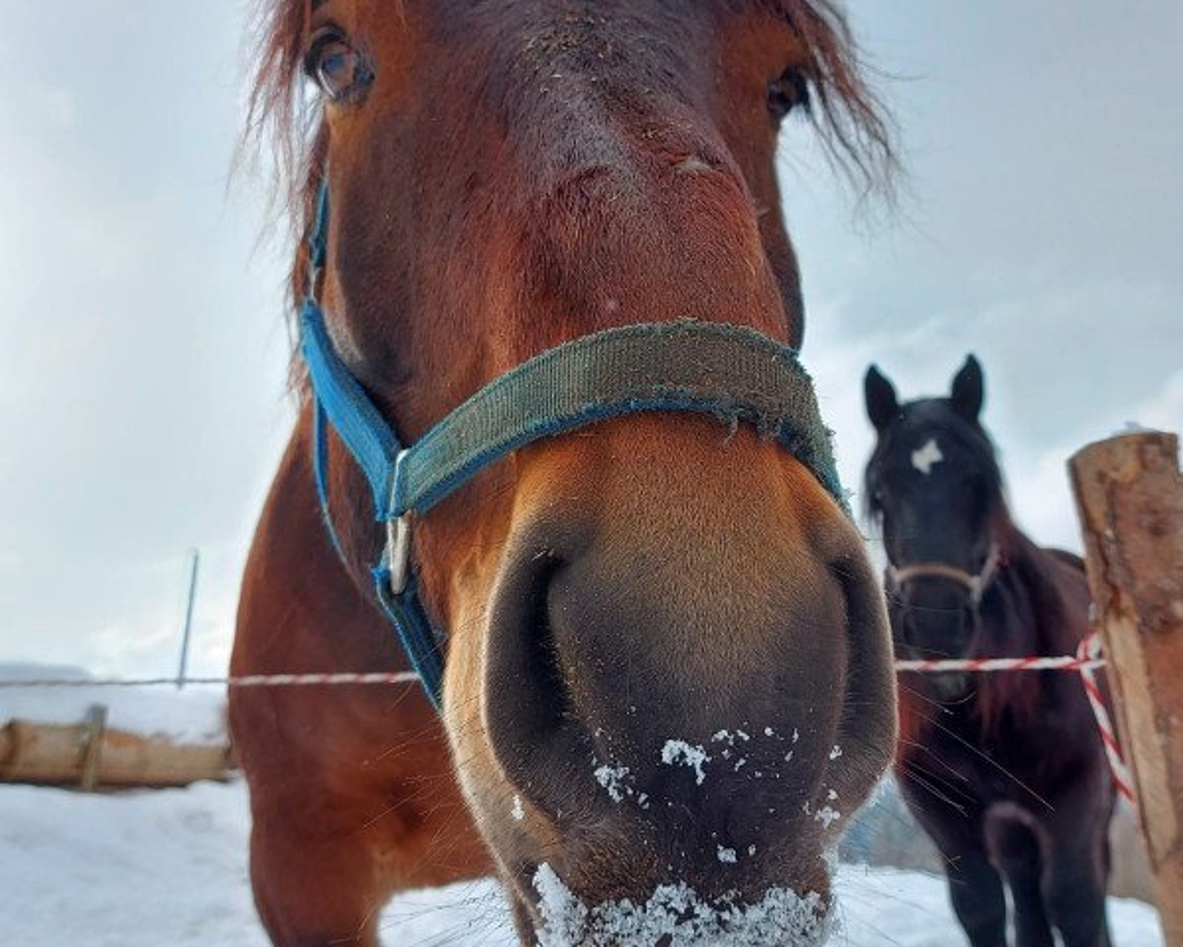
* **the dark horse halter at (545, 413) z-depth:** 600 mm
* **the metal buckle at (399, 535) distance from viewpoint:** 728 mm
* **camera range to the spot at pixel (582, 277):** 614 mm
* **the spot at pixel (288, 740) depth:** 1008 mm
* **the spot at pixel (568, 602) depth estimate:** 555 mm
